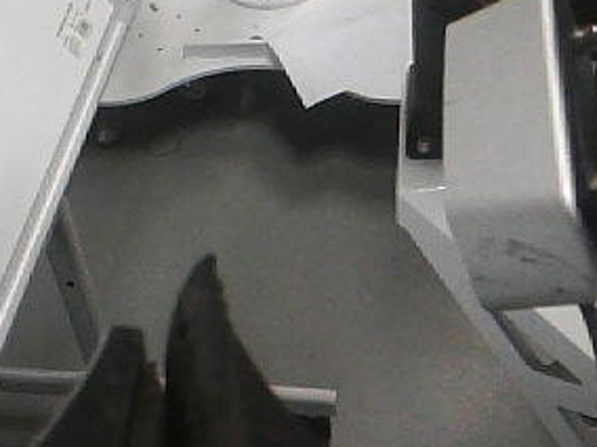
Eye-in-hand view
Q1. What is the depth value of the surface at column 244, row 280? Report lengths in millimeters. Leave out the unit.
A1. 1601

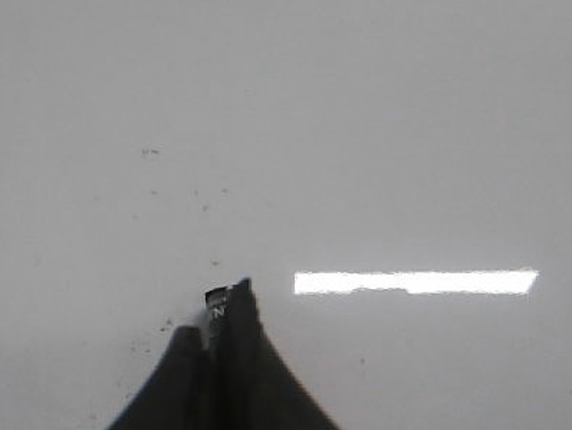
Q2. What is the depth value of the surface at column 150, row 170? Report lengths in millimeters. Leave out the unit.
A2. 379

